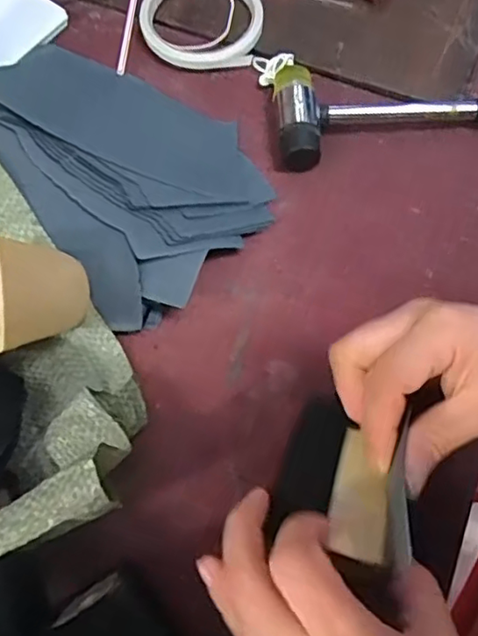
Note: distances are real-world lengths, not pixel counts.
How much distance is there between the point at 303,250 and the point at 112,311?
0.412 ft

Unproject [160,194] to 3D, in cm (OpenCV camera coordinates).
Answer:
(-4.8, -7.6, 36.6)

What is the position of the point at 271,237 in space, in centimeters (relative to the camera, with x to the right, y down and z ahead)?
(2.1, -5.2, 38.5)

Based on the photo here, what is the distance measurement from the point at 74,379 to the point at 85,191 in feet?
0.371

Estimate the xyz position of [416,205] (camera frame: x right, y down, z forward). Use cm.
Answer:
(11.7, -7.5, 39.0)

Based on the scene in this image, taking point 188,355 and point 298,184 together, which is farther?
point 298,184

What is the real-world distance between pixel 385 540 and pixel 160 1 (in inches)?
16.36

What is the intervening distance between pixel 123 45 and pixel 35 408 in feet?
0.897

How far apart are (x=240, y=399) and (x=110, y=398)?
0.242ft

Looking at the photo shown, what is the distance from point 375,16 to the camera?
44.7 centimetres

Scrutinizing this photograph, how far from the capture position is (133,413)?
338mm

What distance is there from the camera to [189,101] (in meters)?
0.432

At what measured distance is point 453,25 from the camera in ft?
1.440

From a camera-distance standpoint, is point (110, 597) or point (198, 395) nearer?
point (110, 597)

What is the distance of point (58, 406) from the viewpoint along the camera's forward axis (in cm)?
34.1

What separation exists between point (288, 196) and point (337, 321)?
3.74 inches

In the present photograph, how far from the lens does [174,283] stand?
34.8 centimetres

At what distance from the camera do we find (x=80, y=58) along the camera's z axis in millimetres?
434

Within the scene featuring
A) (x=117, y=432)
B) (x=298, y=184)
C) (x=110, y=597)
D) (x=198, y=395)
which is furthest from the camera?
(x=298, y=184)

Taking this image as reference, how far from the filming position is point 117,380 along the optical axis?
13.87 inches

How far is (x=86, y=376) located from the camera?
1.155 ft

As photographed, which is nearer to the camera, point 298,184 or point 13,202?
point 13,202

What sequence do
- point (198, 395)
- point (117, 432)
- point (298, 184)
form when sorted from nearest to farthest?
1. point (117, 432)
2. point (198, 395)
3. point (298, 184)
